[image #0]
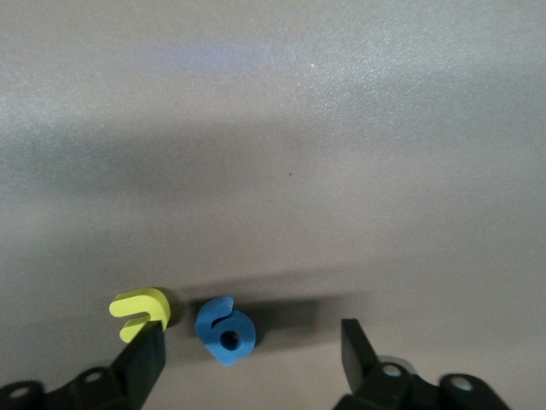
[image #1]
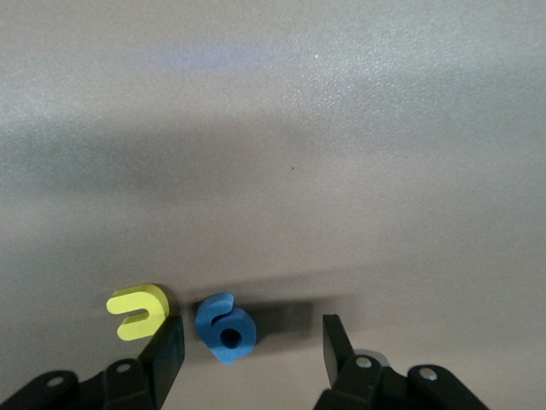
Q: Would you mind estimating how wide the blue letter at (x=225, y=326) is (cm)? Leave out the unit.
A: 2.4
